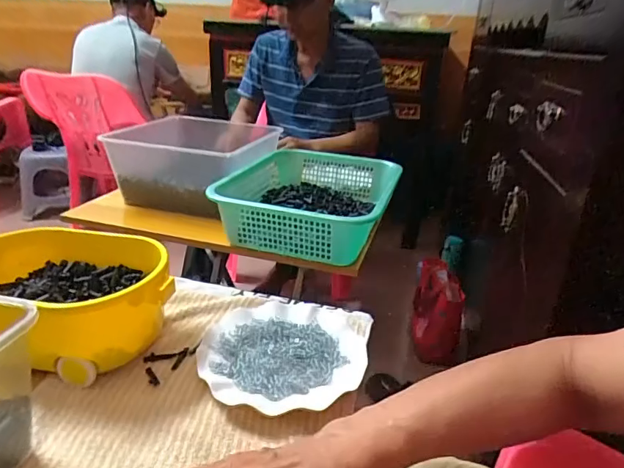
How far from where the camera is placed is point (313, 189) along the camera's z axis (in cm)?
98.1

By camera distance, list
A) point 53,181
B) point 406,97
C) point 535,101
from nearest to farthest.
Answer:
point 535,101, point 406,97, point 53,181

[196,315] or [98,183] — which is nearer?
[196,315]

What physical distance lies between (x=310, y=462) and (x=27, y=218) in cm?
220.9

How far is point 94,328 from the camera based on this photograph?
17.61 inches

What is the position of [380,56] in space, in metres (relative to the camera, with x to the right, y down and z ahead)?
(0.255, -0.656, 1.673)

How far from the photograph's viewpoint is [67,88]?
5.103ft

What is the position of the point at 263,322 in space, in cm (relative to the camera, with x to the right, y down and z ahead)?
(-5.9, 10.9, 55.8)

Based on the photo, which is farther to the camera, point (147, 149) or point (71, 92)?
point (71, 92)

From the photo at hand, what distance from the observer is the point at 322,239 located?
73.3cm

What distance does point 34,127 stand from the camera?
2.048m

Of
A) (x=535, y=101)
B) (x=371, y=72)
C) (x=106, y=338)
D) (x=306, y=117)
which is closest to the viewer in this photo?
(x=106, y=338)

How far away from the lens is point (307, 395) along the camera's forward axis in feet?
1.525

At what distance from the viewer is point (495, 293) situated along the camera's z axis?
1.288 metres

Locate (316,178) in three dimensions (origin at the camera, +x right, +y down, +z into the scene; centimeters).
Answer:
(1.1, -13.1, 107.4)

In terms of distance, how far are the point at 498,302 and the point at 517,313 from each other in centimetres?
6.9

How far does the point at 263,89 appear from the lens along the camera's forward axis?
1475mm

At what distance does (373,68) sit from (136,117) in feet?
2.829

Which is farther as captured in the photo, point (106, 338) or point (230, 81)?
point (230, 81)

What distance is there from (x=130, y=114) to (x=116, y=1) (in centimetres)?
65.7

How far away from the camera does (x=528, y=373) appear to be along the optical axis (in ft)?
1.251

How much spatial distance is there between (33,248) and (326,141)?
3.401ft

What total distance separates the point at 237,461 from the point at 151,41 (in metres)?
1.656
